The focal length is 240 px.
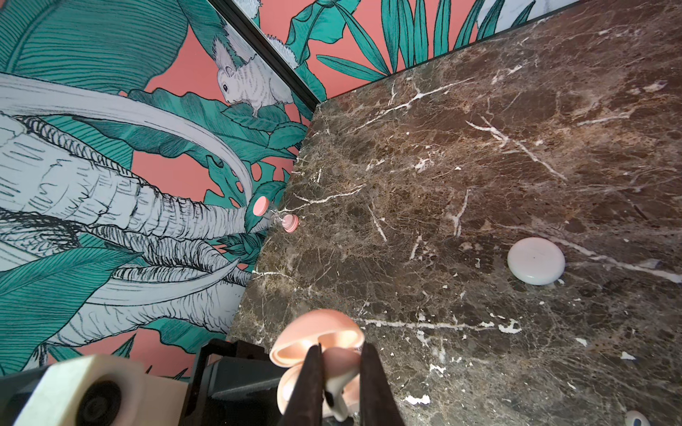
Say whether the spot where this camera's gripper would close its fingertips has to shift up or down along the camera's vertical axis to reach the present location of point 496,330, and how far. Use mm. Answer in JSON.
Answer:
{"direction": "down", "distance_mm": 67}

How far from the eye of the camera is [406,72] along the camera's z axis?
543 mm

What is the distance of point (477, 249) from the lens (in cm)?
31.8

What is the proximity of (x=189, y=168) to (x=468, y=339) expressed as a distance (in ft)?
2.02

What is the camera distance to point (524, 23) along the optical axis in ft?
1.37

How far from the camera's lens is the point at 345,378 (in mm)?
92

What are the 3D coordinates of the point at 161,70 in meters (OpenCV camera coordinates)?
(-0.373, -0.297, 0.501)

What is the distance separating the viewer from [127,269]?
1.575ft

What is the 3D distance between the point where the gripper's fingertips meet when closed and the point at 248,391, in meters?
0.08

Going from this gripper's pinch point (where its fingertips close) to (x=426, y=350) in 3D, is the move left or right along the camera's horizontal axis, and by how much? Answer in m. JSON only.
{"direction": "right", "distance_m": 0.116}

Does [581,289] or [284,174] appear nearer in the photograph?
[581,289]

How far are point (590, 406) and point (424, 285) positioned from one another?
18.0cm

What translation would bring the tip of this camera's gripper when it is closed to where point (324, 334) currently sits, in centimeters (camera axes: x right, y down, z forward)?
(-0.6, 0.1, 2.0)

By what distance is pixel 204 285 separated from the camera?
591mm

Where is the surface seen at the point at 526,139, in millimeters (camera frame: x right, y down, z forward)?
(261, -106, 331)

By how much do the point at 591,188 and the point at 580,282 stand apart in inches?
4.04

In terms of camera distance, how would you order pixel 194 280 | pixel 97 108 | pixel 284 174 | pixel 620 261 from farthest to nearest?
1. pixel 284 174
2. pixel 194 280
3. pixel 97 108
4. pixel 620 261

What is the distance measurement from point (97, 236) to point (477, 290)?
0.65 m

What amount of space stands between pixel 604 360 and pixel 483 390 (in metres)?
0.11

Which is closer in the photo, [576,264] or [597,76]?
[576,264]

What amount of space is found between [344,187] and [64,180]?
0.50 m

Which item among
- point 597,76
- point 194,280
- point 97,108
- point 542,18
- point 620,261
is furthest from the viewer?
point 194,280

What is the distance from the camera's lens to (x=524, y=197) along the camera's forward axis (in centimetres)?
30.6

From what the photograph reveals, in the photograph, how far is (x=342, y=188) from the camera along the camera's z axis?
533 millimetres

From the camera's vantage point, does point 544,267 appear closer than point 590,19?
Yes

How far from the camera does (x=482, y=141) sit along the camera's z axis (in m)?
0.37

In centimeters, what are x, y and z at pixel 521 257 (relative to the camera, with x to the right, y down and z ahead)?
(20.7, 3.9, 26.9)
